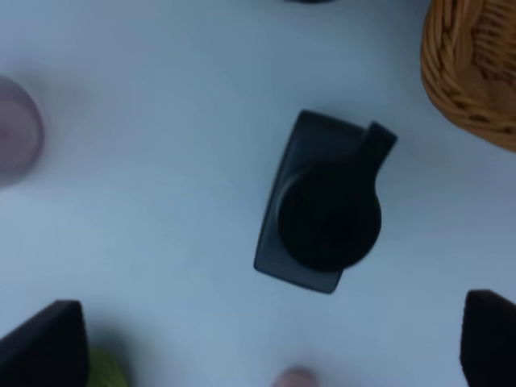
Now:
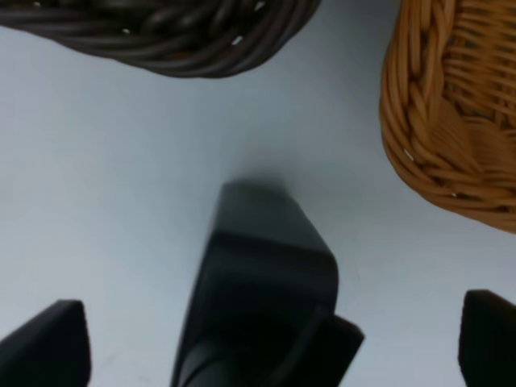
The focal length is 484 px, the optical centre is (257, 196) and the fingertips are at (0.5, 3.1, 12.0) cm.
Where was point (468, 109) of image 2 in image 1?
[491, 74]
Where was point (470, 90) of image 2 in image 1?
[493, 59]
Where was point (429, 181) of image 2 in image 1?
[452, 104]
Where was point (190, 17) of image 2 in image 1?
out of view
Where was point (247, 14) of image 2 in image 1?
out of view
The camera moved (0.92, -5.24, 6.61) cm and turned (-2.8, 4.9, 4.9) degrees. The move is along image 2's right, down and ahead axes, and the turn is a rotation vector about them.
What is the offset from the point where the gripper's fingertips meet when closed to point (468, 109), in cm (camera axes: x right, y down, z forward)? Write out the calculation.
Same point in image 1: (491, 74)
Lens distortion: small
Corrected for the turn = (491, 74) rotated by (2.8, -4.9, -4.9) degrees = (433, 36)
Disparity in y = 36 − 109 = -73 px
Pixels from centre = 36 − 196 = -160 px
Depth = (focal length × move down − pixels from centre × move ahead) / disparity = (484 × (-5.24) − (-160) × 6.61) / (-73) = (-2536.16 − (-1057.6)) / (-73) = -1478.56 / (-73) = 20.3 cm
Right of the camera ≈ 8.7 cm
Down from the camera ≈ -3.6 cm
From the fingertips = (right, down, depth) − fingertips = (8.7, -3.6, 20.3) − (0.5, 3.1, 12.0) = (8.2, -6.7, 8.3) cm
Would closing now pinch that exact spot? no
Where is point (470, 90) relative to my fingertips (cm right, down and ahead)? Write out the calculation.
Same point in image 1: (493, 59)
Lens distortion: small
Corrected for the turn = (493, 59) rotated by (2.8, -4.9, -4.9) degrees = (434, 21)
Disparity in y = 21 − 90 = -69 px
Pixels from centre = 21 − 196 = -175 px
Depth = (focal length × move down − pixels from centre × move ahead) / disparity = (484 × (-5.24) − (-175) × 6.61) / (-69) = (-2536.16 − (-1156.75)) / (-69) = -1379.41 / (-69) = 20.0 cm
Right of the camera = (x − centre x) × depth / focal length = (470 − 257) × 20.0 / 484 = 8.8 cm
Down from the camera = (y − centre y) × depth / focal length = (90 − 196) × 20.0 / 484 = -4.4 cm
From the fingertips = (right, down, depth) − fingertips = (8.8, -4.4, 20.0) − (0.5, 3.1, 12.0) = (8.3, -7.5, 8.0) cm
Would closing now pinch that exact spot? no
